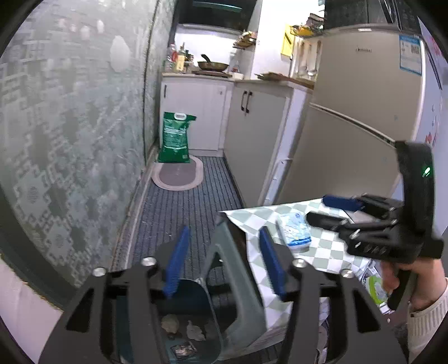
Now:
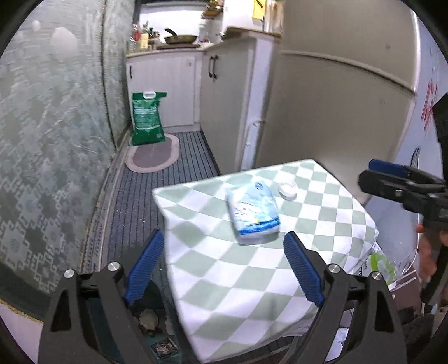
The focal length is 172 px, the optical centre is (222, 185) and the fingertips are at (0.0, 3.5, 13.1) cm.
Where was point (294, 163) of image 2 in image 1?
[317, 200]
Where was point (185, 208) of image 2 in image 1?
[249, 227]
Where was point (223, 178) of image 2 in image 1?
[271, 207]
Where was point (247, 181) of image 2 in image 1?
[288, 211]
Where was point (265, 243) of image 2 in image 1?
[301, 253]
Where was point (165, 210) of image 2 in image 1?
[240, 227]
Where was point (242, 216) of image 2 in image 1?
[289, 234]
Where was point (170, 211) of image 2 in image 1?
[243, 228]
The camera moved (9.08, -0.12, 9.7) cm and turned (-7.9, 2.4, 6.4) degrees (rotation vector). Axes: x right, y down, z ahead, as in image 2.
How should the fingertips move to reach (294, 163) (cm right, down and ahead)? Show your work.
In image 1: (317, 200)
Lens distortion: too large to triangulate
Estimated depth ≈ 30.5 cm
Right of the camera ≈ 13.8 cm
Down from the camera ≈ -4.1 cm
Offset = (right, down, depth) - fingertips = (13.8, -4.1, 30.5) - (0.0, 3.5, 13.1) = (13.8, -7.6, 17.4) cm
Between the fingers? no
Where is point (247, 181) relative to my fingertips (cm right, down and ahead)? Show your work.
In image 1: (288, 211)
Lens distortion: too large to triangulate
Estimated depth ≈ 25.9 cm
Right of the camera ≈ 3.9 cm
Down from the camera ≈ -0.7 cm
Offset = (right, down, depth) - fingertips = (3.9, -0.7, 25.9) - (0.0, 3.5, 13.1) = (3.9, -4.2, 12.8) cm
Between the fingers? no
